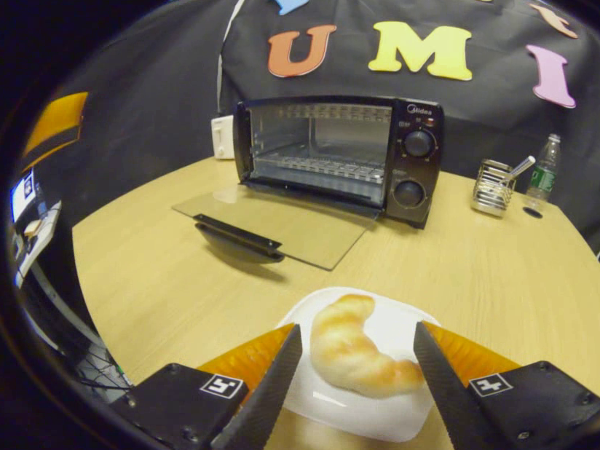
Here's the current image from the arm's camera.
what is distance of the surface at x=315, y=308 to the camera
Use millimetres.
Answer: 191
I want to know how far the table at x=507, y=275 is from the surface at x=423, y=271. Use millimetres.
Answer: 120
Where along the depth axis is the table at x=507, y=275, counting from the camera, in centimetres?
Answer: 19.8
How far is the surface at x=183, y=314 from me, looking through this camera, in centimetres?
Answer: 20.1
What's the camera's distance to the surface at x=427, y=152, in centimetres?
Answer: 24.3
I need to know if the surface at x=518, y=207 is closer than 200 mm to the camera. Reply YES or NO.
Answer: NO
